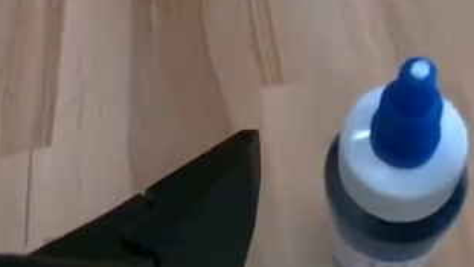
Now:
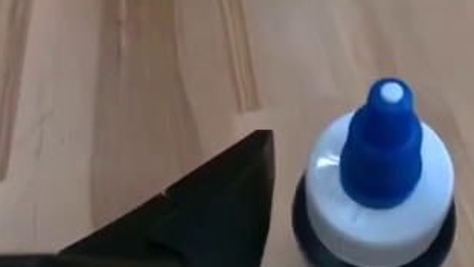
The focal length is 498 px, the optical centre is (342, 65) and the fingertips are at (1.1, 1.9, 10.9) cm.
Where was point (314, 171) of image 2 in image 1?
[347, 134]
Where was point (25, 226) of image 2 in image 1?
[71, 187]
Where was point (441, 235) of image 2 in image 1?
[454, 195]
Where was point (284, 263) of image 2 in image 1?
[304, 222]
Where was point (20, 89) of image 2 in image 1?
[60, 62]
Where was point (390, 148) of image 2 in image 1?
[415, 117]
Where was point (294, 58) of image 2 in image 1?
[316, 35]
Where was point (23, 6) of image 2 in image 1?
out of view
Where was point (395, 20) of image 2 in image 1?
[411, 0]
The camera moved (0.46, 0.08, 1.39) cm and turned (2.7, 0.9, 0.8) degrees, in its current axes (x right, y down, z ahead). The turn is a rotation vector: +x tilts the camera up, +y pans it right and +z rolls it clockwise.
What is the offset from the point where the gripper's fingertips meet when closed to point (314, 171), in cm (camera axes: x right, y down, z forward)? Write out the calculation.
In image 1: (347, 134)
Lens distortion: small
Corrected for the turn = (347, 134) rotated by (-2.7, -0.9, -0.8) degrees = (340, 158)
Disparity in x = 340 - 314 = 26 px
Pixels from centre = 340 - 342 = -2 px
Depth = (focal length * move right - pixels from centre * move ahead) / disparity = (498 * 0.46 - (-2) * 1.39) / 26 = (229.08 - (-2.78)) / 26 = 231.86 / 26 = 8.9 cm
Right of the camera = (x - centre x) * depth / focal length = (314 - 342) * 8.9 / 498 = -0.5 cm
Down from the camera = (y - centre y) * depth / focal length = (171 - 65) * 8.9 / 498 = 1.9 cm
Offset = (right, down, depth) - fingertips = (-0.5, 1.9, 8.9) - (1.1, 1.9, 10.9) = (-1.6, 0.0, -2.0) cm
Is that point where the fingertips would close? yes
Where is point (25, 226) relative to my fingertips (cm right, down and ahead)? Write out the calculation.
In image 1: (71, 187)
Lens distortion: small
Corrected for the turn = (71, 187) rotated by (-2.7, -0.9, -0.8) degrees = (59, 217)
Disparity in x = 59 - 25 = 34 px
Pixels from centre = 59 - 342 = -283 px
Depth = (focal length * move right - pixels from centre * move ahead) / disparity = (498 * 0.46 - (-283) * 1.39) / 34 = (229.08 - (-393.37)) / 34 = 622.45 / 34 = 18.3 cm
Right of the camera ~ -11.8 cm
Down from the camera ~ 6.0 cm
Offset = (right, down, depth) - fingertips = (-11.8, 6.0, 18.3) - (1.1, 1.9, 10.9) = (-12.9, 4.1, 7.4) cm
Is that point where the fingertips would close? no
